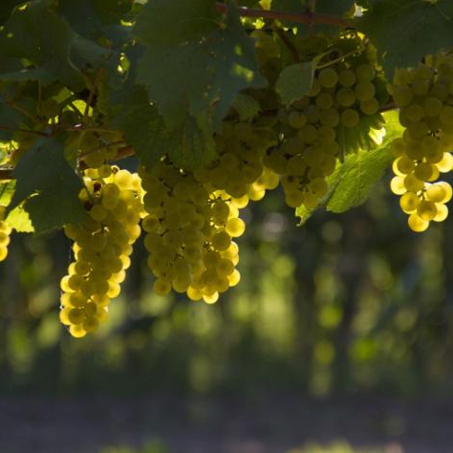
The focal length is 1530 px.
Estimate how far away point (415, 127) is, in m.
1.171
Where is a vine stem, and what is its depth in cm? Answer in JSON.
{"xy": [317, 17], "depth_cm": 117.4}
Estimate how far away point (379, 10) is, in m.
1.173
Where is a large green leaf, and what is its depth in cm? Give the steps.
Location: (200, 75)
Endpoints: (150, 97), (253, 53)
Size in pixels = sqrt((253 - 150)^2 + (97 - 53)^2) = 112 px
Physical size ≈ 8.2 cm
Depth = focal length * physical size / size in pixels = 1530 * 8.2 / 112 = 112.0 cm
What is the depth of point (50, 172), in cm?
118.6
